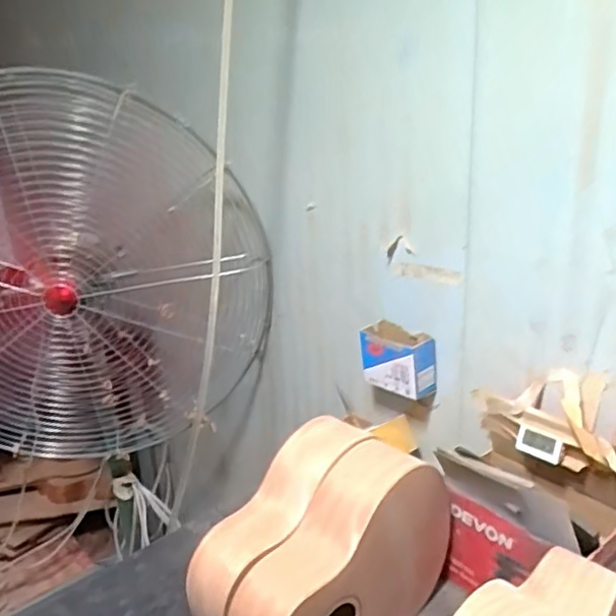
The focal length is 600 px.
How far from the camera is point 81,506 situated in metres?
1.768

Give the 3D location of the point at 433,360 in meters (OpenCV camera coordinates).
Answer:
(0.185, 0.077, 0.881)

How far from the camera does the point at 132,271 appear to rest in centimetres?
108.3

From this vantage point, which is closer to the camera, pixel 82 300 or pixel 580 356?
pixel 580 356

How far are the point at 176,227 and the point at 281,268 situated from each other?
20.5 centimetres

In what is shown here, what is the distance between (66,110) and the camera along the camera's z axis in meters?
0.860

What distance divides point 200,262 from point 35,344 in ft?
1.112

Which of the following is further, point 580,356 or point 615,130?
point 580,356

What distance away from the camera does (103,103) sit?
86.7 cm

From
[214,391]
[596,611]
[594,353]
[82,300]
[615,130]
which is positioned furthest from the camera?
[214,391]

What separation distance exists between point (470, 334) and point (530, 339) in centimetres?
9.1

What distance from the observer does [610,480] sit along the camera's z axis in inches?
27.68

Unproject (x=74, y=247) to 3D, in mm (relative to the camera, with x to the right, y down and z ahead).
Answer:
(-392, -102, 1004)

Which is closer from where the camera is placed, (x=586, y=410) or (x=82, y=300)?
(x=586, y=410)

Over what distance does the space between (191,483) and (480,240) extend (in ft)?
3.102

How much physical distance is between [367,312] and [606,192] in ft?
1.502

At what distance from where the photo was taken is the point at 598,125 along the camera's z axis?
2.132 feet

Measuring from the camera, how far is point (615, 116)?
0.631 m

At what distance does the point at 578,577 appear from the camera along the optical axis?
22.95 inches

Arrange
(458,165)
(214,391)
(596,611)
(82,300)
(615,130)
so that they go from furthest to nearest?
(214,391)
(82,300)
(458,165)
(615,130)
(596,611)

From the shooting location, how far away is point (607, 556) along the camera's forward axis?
0.689 metres

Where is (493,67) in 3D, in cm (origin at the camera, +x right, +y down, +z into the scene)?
(22.8, -29.5, 73.4)

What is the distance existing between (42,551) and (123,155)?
4.205ft
